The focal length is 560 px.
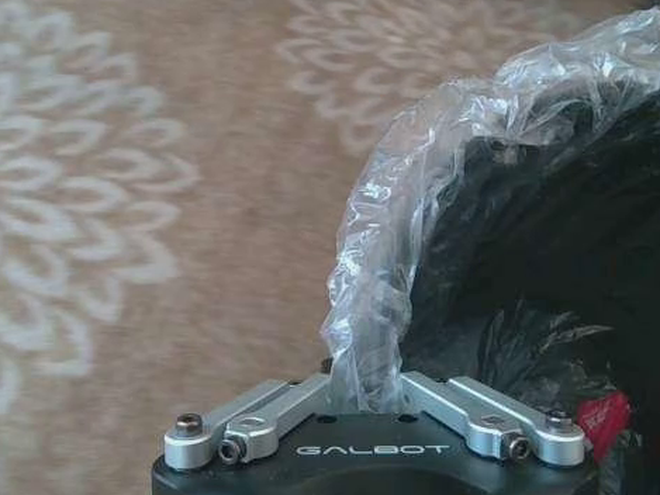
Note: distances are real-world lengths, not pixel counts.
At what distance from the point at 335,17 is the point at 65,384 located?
50.9 cm

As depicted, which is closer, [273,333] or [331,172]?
[273,333]

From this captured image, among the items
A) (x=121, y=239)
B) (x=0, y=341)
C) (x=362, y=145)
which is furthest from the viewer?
(x=362, y=145)

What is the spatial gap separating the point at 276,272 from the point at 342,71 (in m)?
0.270

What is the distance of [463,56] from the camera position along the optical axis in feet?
2.263

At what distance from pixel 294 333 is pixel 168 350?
10.5cm

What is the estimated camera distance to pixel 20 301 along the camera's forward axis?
1.439 ft

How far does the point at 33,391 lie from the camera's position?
41.0cm

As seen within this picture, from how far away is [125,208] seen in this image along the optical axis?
1.628 feet

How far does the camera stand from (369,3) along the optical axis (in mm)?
701

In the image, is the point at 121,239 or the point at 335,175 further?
the point at 335,175

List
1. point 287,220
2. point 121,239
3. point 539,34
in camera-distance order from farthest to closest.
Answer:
1. point 539,34
2. point 287,220
3. point 121,239

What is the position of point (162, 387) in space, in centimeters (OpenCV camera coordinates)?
(-13.0, 10.9, 43.1)

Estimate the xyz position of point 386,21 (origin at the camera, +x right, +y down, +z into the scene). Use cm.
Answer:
(7.1, -28.4, 69.2)

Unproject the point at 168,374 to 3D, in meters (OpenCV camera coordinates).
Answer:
(-0.128, 0.100, 0.437)

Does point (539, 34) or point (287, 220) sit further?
point (539, 34)

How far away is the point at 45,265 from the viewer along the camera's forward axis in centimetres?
45.7

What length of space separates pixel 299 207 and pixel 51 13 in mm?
346

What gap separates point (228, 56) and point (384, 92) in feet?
0.589

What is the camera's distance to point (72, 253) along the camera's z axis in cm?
46.6

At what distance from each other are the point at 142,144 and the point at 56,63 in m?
0.132

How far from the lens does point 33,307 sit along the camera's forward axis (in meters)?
0.439

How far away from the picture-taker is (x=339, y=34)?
2.173ft
